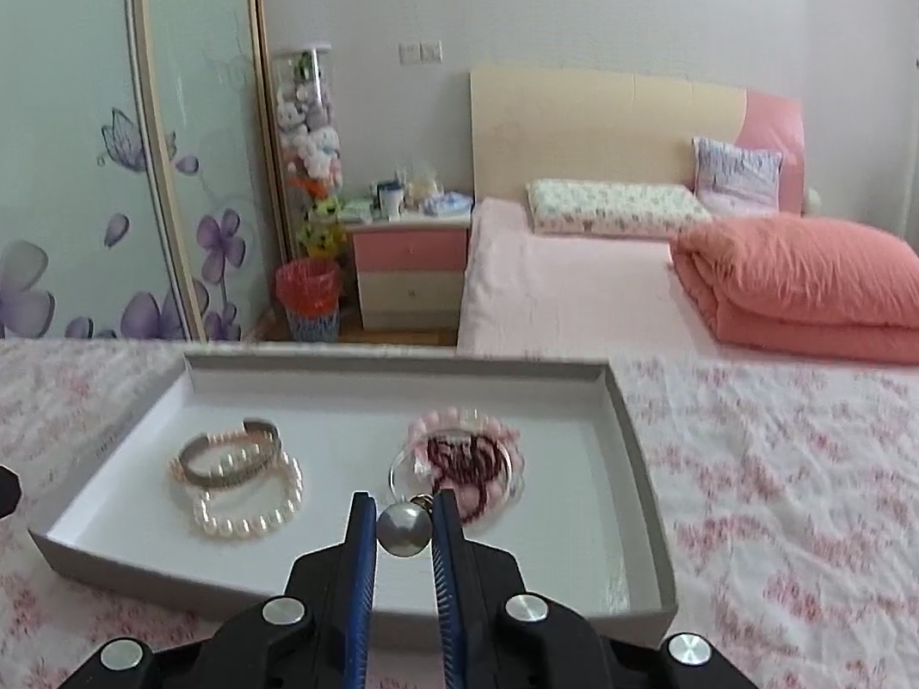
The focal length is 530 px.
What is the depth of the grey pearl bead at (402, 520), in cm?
13.0
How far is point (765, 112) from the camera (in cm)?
165.1
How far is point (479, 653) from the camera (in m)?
0.07
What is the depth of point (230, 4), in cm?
165.0
